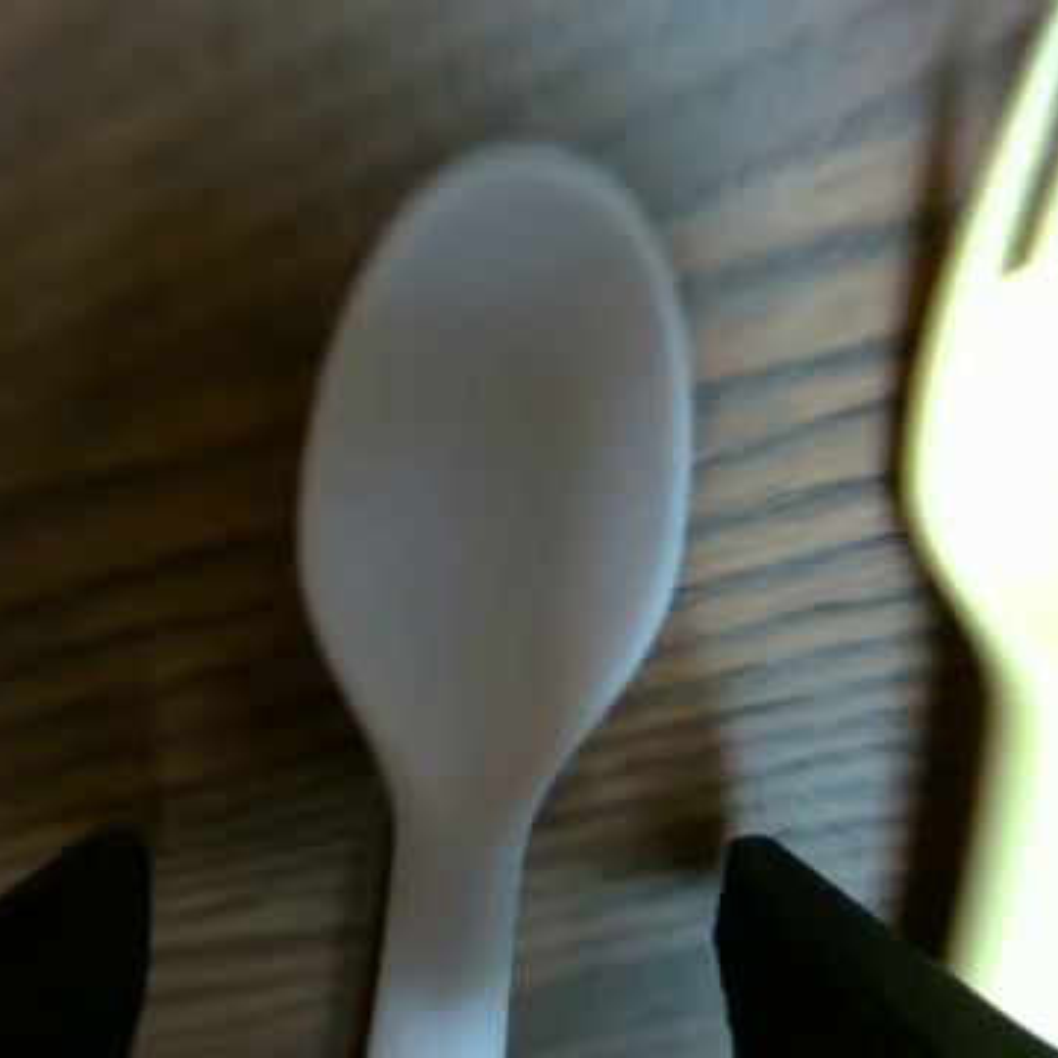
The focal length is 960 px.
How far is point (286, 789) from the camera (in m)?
0.100
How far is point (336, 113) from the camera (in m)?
0.081
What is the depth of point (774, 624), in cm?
9.2
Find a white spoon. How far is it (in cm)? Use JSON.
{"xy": [501, 439], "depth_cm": 8.3}
